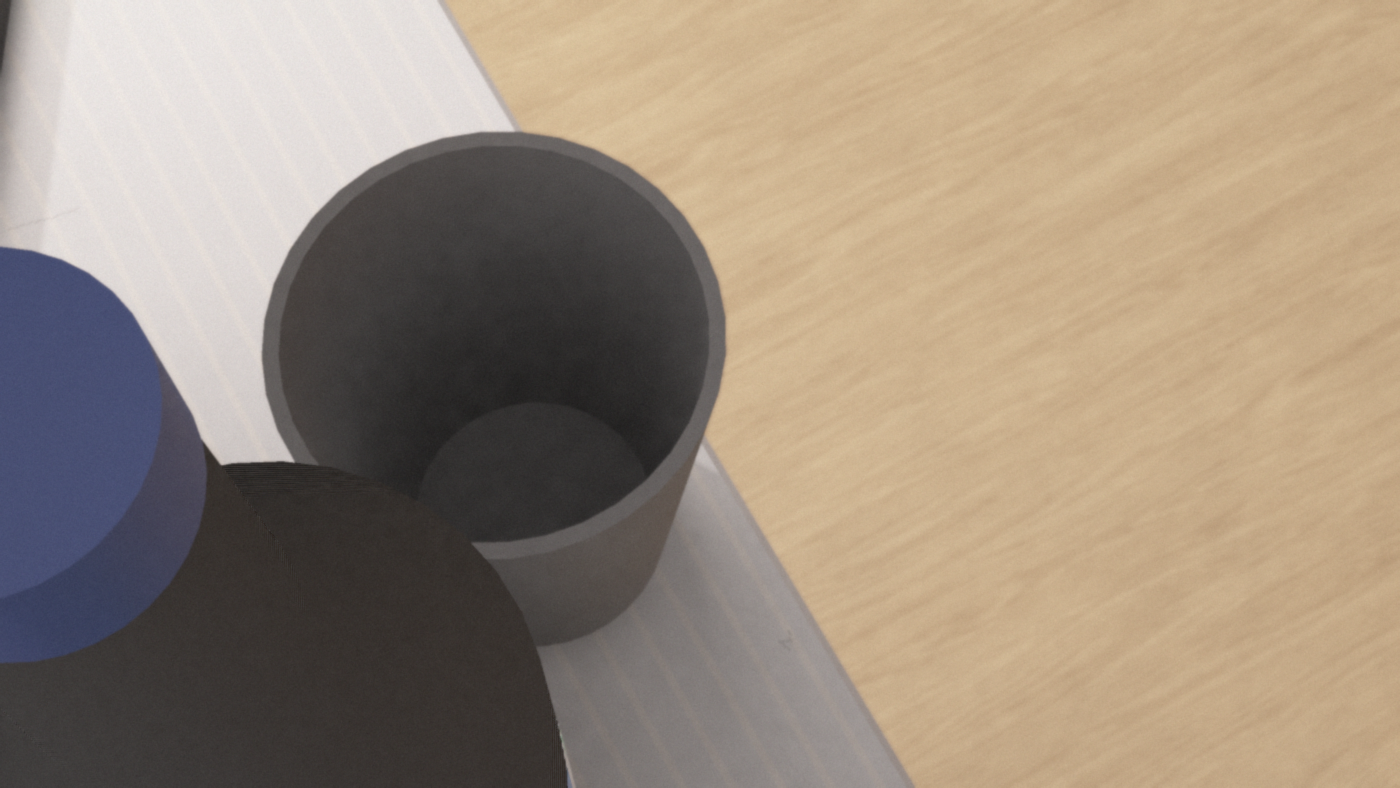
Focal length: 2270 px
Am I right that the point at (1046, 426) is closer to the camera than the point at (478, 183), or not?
no
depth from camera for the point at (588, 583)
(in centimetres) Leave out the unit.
42.3
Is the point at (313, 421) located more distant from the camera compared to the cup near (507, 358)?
no
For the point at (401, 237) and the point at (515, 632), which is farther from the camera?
point at (401, 237)
